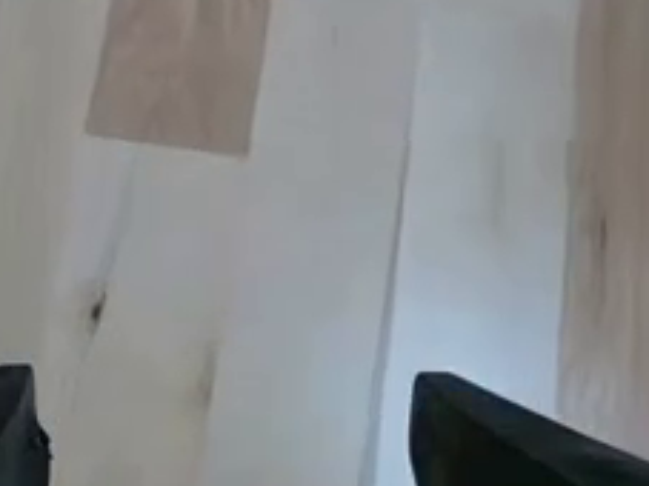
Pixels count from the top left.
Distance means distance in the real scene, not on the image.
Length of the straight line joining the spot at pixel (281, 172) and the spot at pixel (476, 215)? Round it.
2 inches
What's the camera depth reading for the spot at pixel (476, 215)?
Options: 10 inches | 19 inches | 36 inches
10 inches
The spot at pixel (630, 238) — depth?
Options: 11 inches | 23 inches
11 inches
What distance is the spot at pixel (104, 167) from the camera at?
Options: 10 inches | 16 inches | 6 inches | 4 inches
10 inches
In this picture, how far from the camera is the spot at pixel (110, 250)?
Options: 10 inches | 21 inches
10 inches
